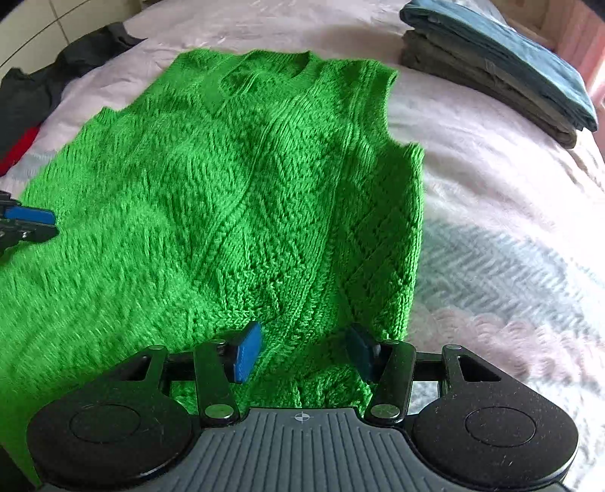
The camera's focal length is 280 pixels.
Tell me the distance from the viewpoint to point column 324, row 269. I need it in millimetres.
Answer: 179 mm.
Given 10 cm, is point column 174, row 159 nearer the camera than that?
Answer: Nope.
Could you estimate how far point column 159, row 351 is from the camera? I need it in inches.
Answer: 3.3 in.
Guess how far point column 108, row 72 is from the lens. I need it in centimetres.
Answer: 36.3 cm.
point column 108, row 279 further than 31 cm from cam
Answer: Nope.
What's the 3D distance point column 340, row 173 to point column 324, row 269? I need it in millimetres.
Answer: 81 mm.
